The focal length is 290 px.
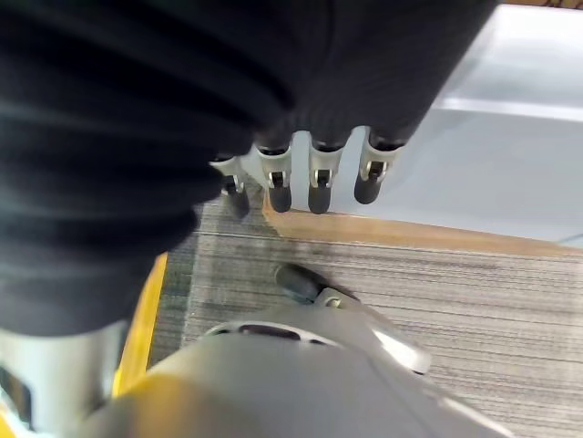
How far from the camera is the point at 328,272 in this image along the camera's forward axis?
0.569m

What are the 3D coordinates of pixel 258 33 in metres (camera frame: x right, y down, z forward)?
(-0.003, -0.034, 0.049)

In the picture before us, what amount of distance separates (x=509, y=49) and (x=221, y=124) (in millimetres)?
132

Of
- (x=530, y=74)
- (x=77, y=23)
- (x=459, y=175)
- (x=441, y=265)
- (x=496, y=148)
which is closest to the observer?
(x=77, y=23)

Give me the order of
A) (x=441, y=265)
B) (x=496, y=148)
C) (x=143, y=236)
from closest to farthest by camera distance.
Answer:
1. (x=143, y=236)
2. (x=496, y=148)
3. (x=441, y=265)

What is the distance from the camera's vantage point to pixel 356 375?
0.463ft

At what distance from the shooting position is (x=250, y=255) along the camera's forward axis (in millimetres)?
586

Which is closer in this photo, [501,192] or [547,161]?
[547,161]

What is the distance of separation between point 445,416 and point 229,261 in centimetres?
47.9

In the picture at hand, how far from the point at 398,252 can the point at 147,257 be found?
565 mm

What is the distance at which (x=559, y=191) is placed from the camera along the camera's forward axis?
204mm

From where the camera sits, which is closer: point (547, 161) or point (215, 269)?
point (547, 161)

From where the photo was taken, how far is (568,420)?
0.483 metres

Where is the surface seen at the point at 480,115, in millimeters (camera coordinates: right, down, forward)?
(99, -57, 141)

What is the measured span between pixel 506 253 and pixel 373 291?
0.258m

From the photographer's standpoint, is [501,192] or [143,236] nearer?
[143,236]

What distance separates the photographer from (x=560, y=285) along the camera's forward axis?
0.531 meters

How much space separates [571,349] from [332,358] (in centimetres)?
63.5

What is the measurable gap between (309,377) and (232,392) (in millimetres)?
38

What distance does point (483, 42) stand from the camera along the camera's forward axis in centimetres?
12.0

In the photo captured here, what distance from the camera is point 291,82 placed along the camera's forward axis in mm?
68

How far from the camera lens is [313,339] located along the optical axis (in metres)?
0.161

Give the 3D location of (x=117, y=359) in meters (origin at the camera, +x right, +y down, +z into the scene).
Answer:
(-0.041, 0.032, 0.074)
